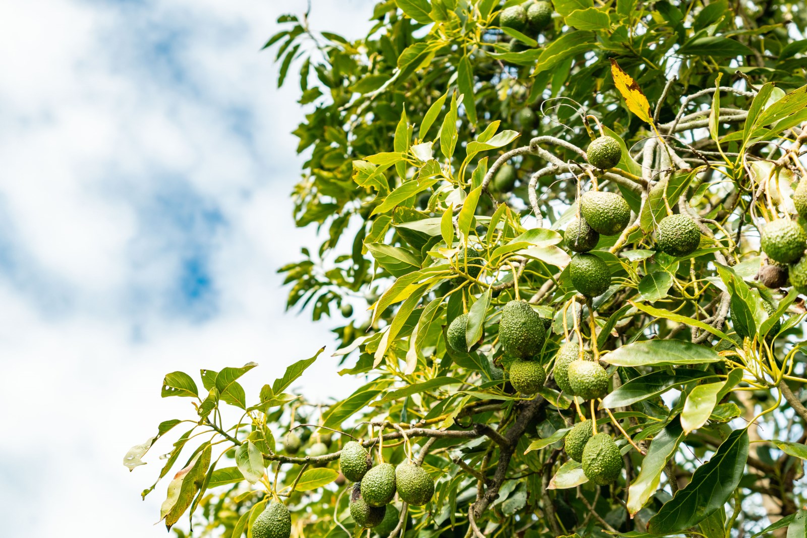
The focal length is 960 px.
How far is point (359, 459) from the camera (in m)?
1.465
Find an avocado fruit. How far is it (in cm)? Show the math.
Position in the image: (521, 330)
Endpoints: (513, 299), (527, 356)
Apparent size = √((527 - 513)² + (356 - 299)²) = 59 px
Real size ≈ 8.5 cm
Depth = focal length × real size / apparent size = 960 × 8.5 / 59 = 138.3 cm
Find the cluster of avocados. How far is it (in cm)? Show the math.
Position in the image: (382, 487)
Endpoints: (339, 467), (422, 505)
Apparent size = √((422 - 339)² + (505 - 467)²) = 91 px
Real size ≈ 13.8 cm
Depth = focal length × real size / apparent size = 960 × 13.8 / 91 = 145.6 cm
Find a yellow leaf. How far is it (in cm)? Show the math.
Position in the image: (631, 93)
Endpoints: (611, 60), (651, 124)
Apparent size = √((651 - 611)² + (124 - 60)²) = 75 px
Real size ≈ 11.7 cm
Depth = focal length × real size / apparent size = 960 × 11.7 / 75 = 149.8 cm
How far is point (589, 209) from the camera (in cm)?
133.1
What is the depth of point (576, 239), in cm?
134.9
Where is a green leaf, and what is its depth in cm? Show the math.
Position in the image: (661, 353)
Endpoints: (603, 356), (719, 355)
Apparent size = √((719 - 603)² + (356 - 355)²) = 116 px
Real size ≈ 16.1 cm
Depth = focal length × real size / apparent size = 960 × 16.1 / 116 = 133.2 cm
